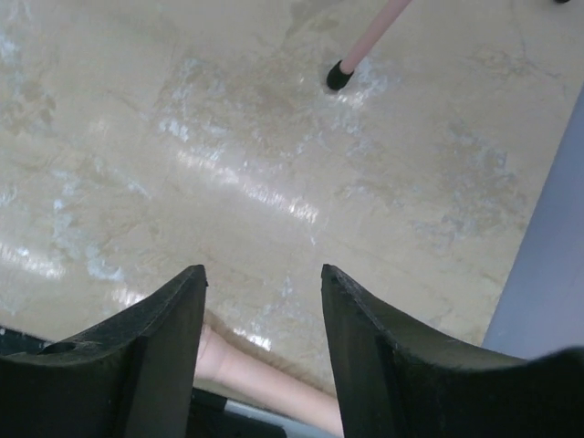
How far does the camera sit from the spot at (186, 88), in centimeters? 36.1 centimeters.
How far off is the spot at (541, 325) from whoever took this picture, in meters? 0.395 meters.
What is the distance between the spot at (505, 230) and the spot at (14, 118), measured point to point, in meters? 0.489 meters.
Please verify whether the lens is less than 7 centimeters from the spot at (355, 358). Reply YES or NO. NO.
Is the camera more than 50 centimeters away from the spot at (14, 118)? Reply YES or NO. NO.
